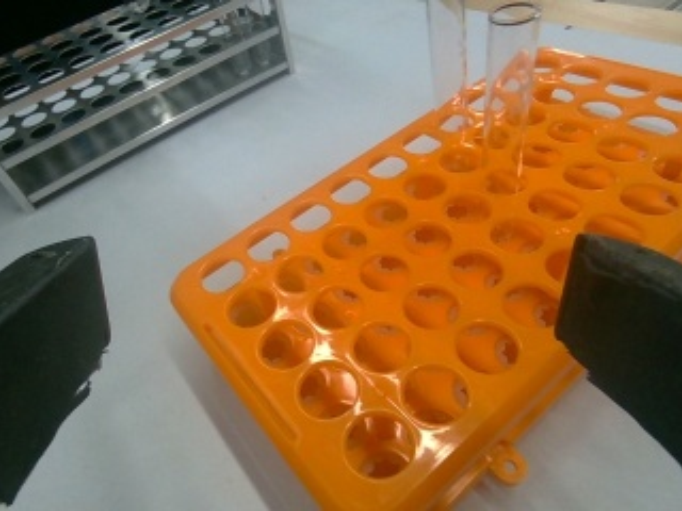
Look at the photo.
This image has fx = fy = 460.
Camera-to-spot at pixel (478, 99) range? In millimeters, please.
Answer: 246
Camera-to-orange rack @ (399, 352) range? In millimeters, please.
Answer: 153
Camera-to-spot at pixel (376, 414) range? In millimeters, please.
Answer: 136
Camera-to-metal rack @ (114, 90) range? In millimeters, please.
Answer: 326
